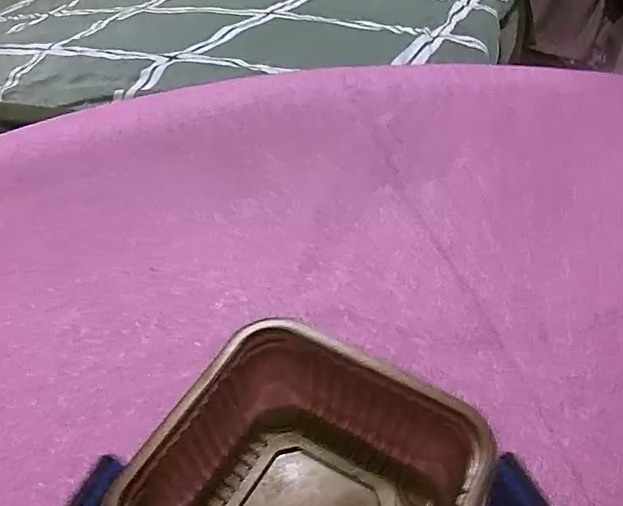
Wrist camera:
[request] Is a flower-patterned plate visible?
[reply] Nope
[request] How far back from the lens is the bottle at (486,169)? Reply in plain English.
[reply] I don't see any bottle in this image.
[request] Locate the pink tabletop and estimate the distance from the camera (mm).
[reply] (224,221), 179 millimetres
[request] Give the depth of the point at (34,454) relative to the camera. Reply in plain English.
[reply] It's 117 millimetres away.
